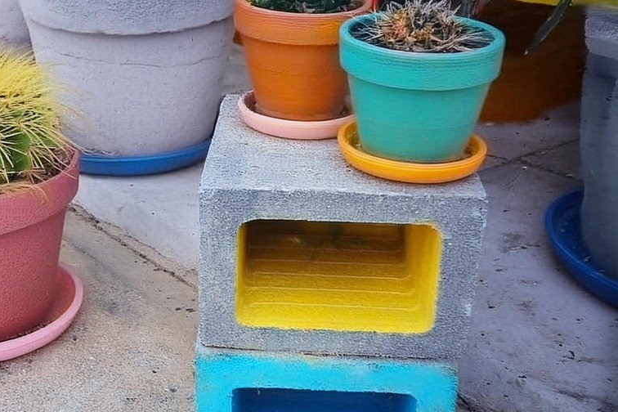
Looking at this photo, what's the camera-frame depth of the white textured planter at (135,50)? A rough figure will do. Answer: Roughly 125 cm.
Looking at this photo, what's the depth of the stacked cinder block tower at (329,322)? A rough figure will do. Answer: Roughly 88 cm.
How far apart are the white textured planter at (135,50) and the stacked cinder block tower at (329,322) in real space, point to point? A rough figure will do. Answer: Roughly 47 cm.
